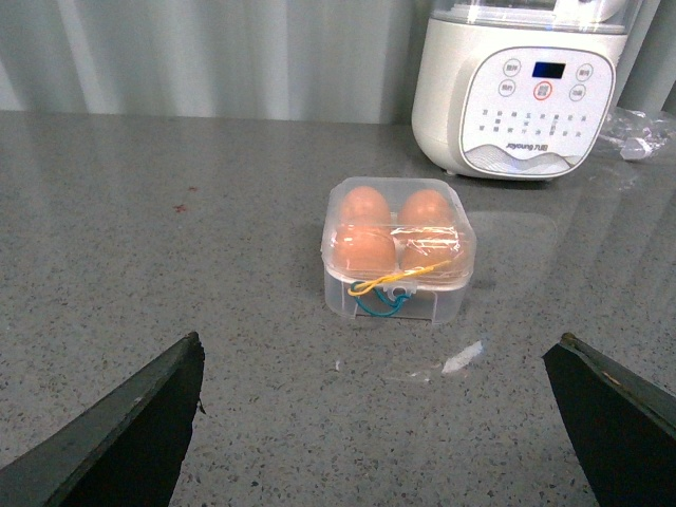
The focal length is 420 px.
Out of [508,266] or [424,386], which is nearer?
[424,386]

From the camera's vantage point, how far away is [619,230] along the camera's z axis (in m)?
0.417

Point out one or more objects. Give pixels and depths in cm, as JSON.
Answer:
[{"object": "box", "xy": [398, 250], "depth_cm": 26.3}]

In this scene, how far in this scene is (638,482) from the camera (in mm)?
75

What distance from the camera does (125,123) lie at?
67.6cm

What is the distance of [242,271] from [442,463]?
0.195 m

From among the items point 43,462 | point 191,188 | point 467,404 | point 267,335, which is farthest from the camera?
point 191,188

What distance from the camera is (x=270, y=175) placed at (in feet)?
1.608

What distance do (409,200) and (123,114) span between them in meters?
0.587

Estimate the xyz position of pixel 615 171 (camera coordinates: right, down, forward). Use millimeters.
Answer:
(379, -120, 570)

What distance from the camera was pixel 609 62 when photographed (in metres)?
0.399

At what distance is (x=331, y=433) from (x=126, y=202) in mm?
330

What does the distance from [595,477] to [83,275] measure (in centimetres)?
33.1

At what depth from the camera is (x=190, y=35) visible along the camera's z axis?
0.623 meters

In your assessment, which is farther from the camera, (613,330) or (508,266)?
(508,266)

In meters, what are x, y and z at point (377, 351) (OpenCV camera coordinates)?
(0.024, 0.055, 0.255)

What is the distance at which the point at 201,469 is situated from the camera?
0.609 feet

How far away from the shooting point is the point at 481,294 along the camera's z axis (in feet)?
1.024
